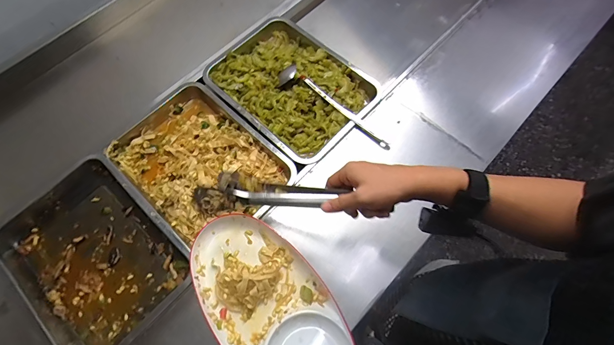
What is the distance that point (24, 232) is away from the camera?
660mm

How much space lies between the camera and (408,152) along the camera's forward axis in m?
0.68

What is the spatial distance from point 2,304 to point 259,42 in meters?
0.73

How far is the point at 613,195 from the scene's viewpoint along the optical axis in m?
0.32

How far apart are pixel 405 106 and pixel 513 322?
509 mm

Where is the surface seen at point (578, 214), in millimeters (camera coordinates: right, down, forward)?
(295, 46, 353)

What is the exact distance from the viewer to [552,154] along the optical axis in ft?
5.46

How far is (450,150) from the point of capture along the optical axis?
0.67 meters

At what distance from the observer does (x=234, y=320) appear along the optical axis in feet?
1.76

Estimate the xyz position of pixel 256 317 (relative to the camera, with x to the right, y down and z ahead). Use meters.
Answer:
(-0.084, 0.240, 0.538)

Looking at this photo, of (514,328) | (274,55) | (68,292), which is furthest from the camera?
(274,55)

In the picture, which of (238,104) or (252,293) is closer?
(252,293)

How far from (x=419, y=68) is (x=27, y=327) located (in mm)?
940

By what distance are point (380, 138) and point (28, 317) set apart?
0.73 meters

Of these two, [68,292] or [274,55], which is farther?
[274,55]

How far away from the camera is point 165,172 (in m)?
0.69

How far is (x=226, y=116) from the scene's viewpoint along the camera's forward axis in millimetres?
718

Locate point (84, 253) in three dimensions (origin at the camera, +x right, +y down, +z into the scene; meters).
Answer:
(-0.439, 0.160, 0.640)

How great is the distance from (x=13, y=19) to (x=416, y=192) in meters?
1.63

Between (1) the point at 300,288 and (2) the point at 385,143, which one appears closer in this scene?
(1) the point at 300,288

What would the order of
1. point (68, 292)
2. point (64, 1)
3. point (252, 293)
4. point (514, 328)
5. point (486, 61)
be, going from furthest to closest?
point (64, 1), point (486, 61), point (68, 292), point (252, 293), point (514, 328)

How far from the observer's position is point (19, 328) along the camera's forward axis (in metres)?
0.57

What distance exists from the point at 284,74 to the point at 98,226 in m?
0.51
